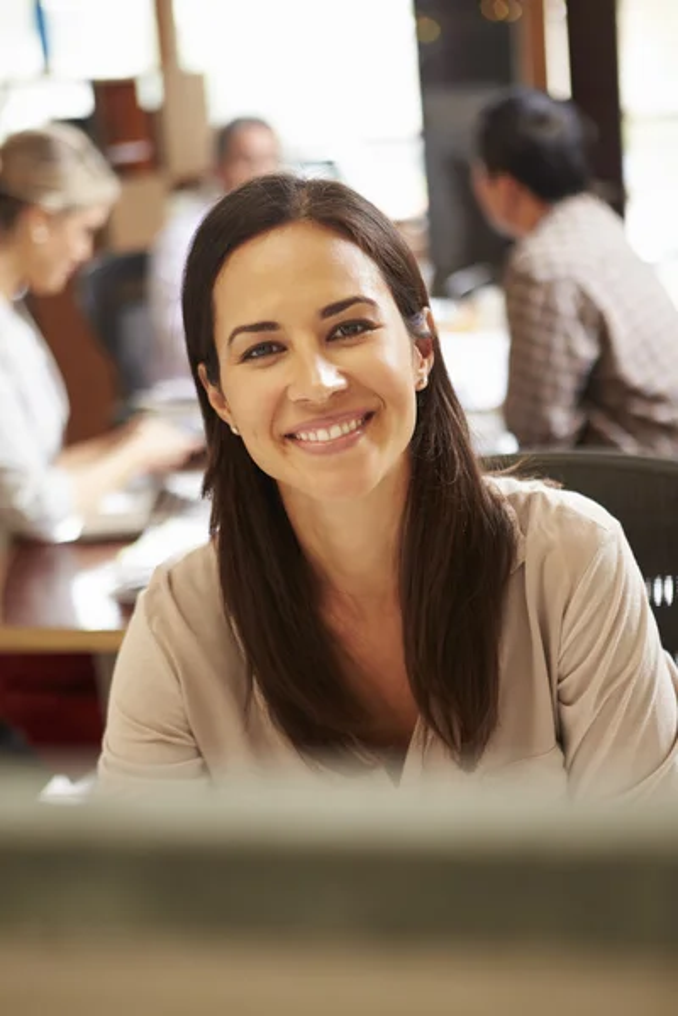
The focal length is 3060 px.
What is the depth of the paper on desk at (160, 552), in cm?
267.4
